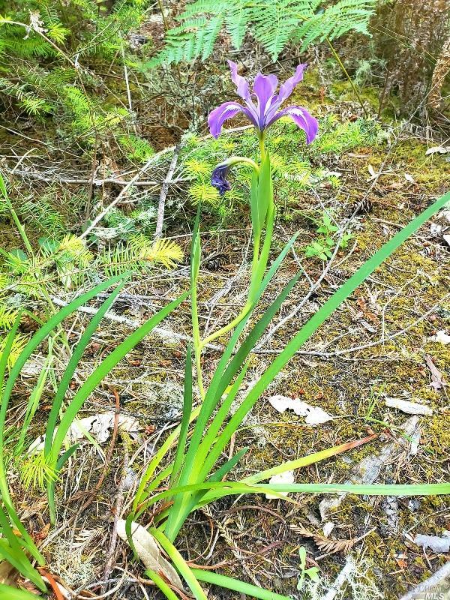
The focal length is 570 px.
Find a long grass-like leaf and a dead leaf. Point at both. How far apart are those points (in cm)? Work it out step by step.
Long grass-like leaf: pixel (213, 387), depth ≈ 36.0 cm
Dead leaf: pixel (92, 428), depth ≈ 44.2 cm
Gap in the image plane ≈ 10.5 cm
Depth gap = 44.2 − 36.0 = 8.2 cm
Straight-line distance = √(gap in the image plane² + depth gap²) = √(10.5² + 8.2²) = 13.3 cm
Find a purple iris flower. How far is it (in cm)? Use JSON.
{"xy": [264, 103], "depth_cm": 38.8}
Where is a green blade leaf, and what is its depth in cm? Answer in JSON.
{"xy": [108, 369], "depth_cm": 35.9}
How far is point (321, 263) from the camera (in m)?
0.594
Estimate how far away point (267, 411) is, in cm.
46.3
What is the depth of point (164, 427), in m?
0.446
